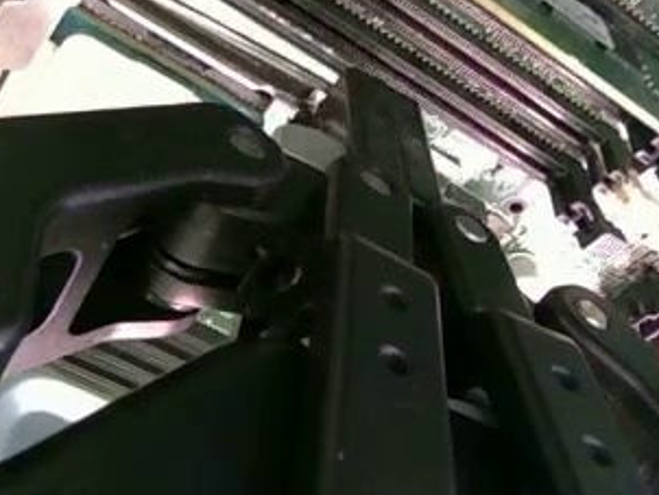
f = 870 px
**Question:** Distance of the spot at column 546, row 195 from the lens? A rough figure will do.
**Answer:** 7 in

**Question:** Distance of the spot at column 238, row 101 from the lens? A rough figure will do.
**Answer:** 7 in

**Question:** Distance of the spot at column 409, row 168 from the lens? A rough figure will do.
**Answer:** 5 in

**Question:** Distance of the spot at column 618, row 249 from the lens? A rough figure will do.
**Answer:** 8 in

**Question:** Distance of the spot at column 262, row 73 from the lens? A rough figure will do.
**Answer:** 6 in

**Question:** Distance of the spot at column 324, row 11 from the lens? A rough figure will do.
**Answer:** 6 in

